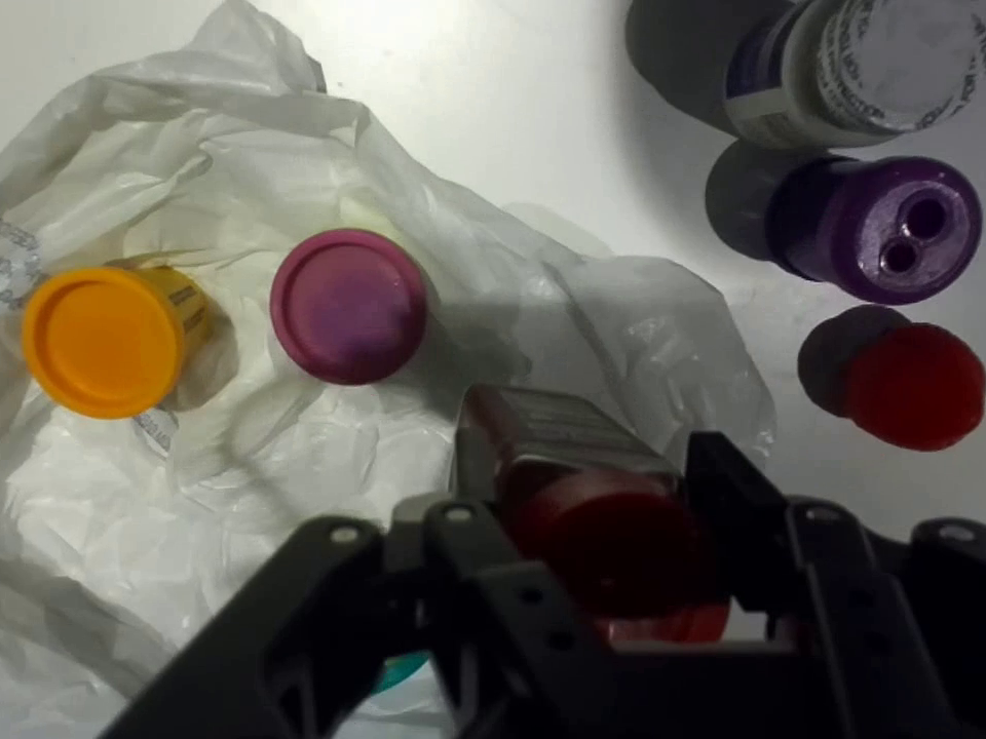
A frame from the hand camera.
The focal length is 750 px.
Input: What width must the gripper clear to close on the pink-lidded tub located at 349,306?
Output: 50 mm wide.
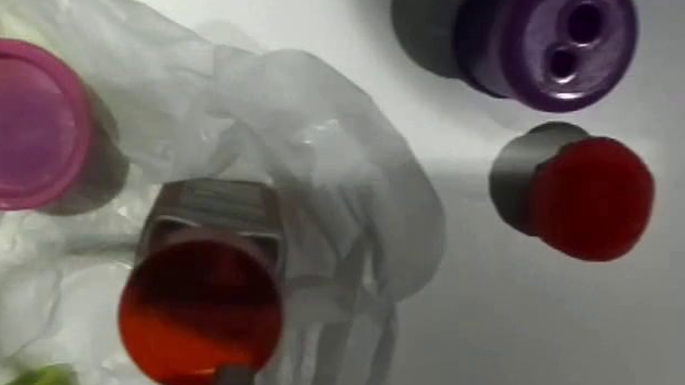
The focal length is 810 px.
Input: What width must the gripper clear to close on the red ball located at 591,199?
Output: 43 mm wide.
